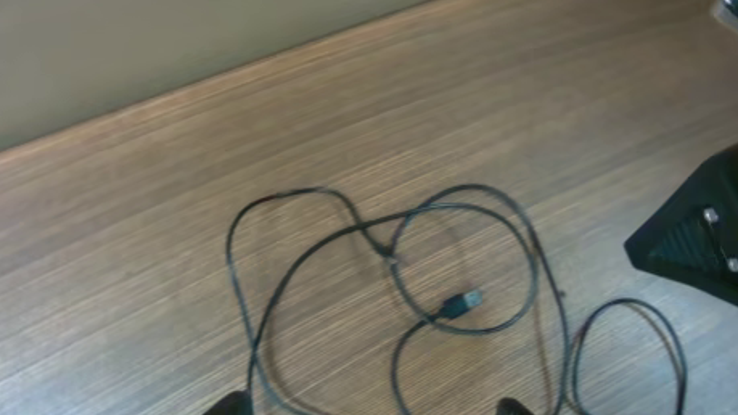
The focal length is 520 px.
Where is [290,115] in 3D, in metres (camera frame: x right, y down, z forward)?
(-0.068, -0.080, 0.460)

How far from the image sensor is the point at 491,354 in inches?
15.07

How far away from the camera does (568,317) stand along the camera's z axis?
399 mm

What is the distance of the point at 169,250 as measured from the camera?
401 millimetres

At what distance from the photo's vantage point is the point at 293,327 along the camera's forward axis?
382 millimetres

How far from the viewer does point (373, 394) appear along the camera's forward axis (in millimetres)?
365

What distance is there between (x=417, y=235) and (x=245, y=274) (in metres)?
0.14

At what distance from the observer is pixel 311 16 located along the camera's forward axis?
18.87 inches

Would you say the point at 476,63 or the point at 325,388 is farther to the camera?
the point at 476,63

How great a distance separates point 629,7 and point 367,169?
0.34 metres

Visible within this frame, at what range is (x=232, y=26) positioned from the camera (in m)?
0.45

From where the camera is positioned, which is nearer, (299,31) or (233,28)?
(233,28)

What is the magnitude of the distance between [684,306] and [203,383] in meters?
0.38

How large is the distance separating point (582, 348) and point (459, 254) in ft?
0.39

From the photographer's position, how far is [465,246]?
0.42m

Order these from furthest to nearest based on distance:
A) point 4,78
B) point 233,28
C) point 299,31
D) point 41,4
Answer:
point 299,31 > point 233,28 > point 4,78 > point 41,4

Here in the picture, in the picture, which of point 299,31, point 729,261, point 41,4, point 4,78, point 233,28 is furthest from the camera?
point 299,31

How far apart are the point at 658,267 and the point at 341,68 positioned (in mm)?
334

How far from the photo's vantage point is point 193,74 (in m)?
0.47

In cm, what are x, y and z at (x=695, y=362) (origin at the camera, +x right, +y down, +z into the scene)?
(25.3, 12.0, 39.0)

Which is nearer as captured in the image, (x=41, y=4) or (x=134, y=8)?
(x=41, y=4)

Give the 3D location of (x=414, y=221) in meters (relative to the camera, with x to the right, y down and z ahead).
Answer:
(0.037, 0.011, 0.425)

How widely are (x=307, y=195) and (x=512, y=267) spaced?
0.573ft
